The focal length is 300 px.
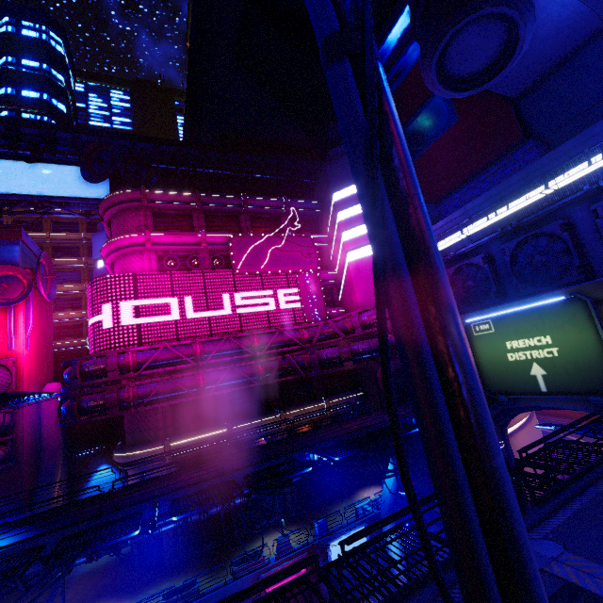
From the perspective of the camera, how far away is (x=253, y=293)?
3028cm

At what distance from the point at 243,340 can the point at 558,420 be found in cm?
5805

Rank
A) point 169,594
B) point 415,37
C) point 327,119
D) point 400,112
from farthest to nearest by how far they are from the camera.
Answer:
1. point 327,119
2. point 400,112
3. point 415,37
4. point 169,594

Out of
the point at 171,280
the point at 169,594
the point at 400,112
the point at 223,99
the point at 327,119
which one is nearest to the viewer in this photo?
the point at 169,594

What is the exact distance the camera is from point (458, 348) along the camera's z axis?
58 centimetres

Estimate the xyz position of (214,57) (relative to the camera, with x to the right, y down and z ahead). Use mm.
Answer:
(-14291, -39936, 49438)

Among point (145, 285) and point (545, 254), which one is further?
point (145, 285)

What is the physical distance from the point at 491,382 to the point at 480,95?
27.6 meters

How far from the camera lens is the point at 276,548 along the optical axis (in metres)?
22.6

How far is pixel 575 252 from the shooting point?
18594mm

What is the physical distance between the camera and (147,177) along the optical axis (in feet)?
103

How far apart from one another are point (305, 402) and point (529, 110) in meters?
33.9

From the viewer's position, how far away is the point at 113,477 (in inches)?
1329

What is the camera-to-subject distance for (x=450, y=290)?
24.1 inches

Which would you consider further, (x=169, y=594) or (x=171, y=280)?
(x=171, y=280)

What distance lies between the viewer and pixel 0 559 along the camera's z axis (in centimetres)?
1138

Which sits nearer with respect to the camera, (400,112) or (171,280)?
(171,280)

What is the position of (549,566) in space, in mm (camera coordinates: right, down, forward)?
(4593, 4907, 5578)

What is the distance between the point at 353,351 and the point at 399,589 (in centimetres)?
1717

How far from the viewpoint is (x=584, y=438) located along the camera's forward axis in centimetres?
4288

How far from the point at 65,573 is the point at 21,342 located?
24.3 meters

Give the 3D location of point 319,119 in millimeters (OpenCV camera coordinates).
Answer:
(2851, -28288, 46781)

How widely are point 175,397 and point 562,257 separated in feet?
98.5
